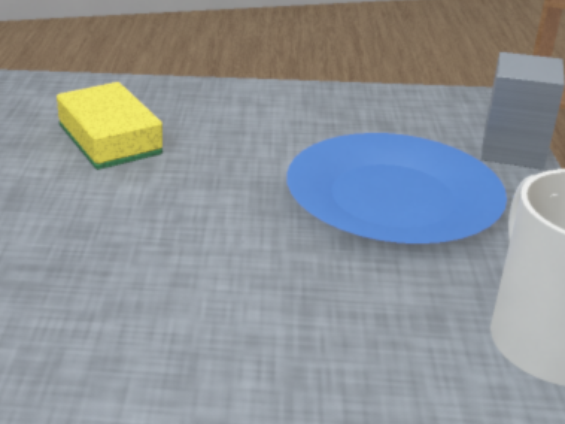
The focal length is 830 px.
- Can you tell if the spot at pixel <122, 100> is closer to the camera than the spot at pixel <549, 259>?
(A) No
(B) Yes
- A
- Compute the depth of the block near <522, 109> in camera coordinates.
(A) 7.3in
(B) 59.5in
(C) 14.7in
(D) 29.6in
- D
- Depth reading at the spot at pixel <319, 215>?
(A) 50.5in
(B) 26.1in
(C) 97.8in
- B
- For the log: distance between the sponge near <109, 126> and the block near <522, 109>?
(A) 9.0in
(B) 36.9in
(C) 23.0in
(D) 14.4in
- D
